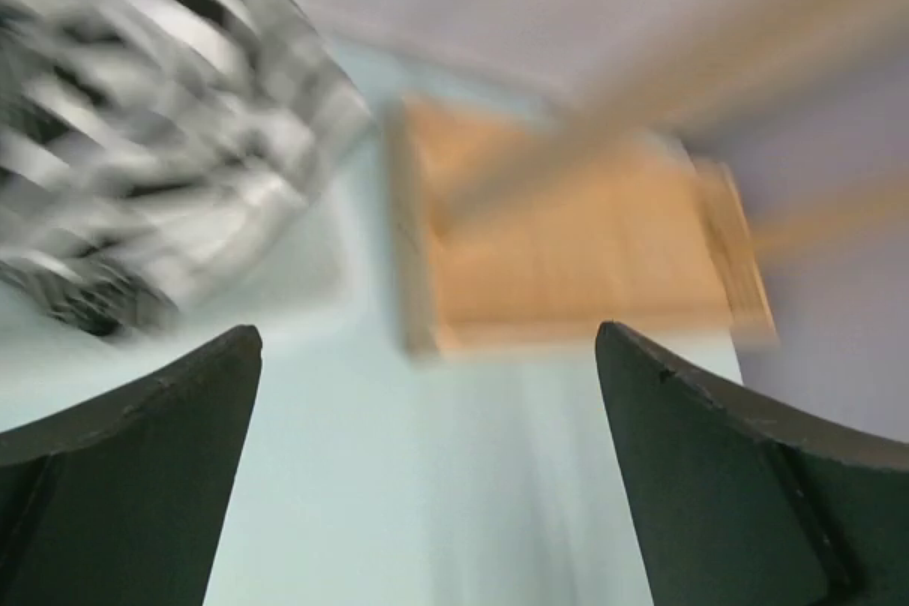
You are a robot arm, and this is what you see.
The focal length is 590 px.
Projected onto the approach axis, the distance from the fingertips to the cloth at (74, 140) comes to 0.17 m.
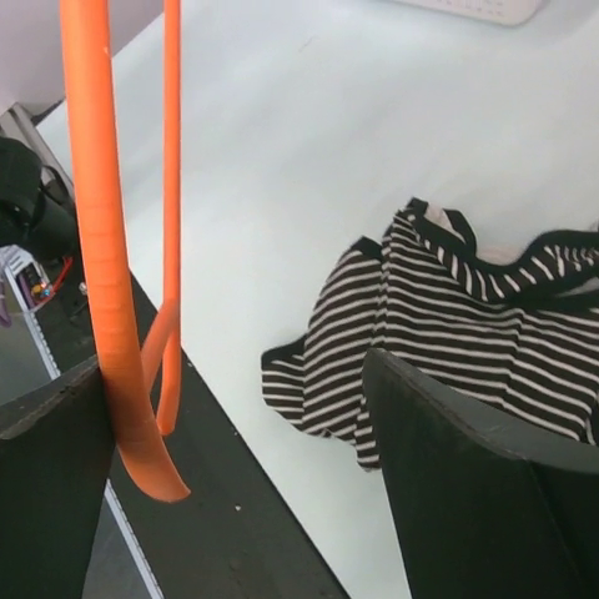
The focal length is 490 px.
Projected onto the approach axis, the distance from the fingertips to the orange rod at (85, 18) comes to 0.02 m.
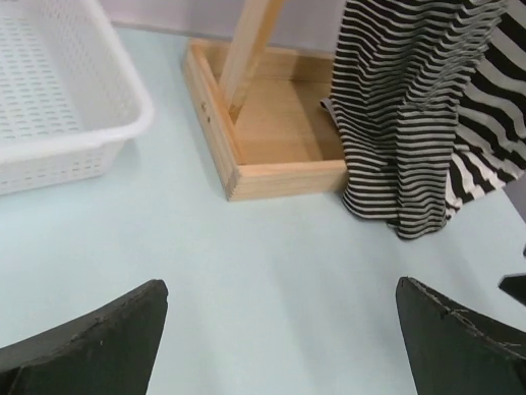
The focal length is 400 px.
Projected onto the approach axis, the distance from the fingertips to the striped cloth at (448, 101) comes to 0.34 m.
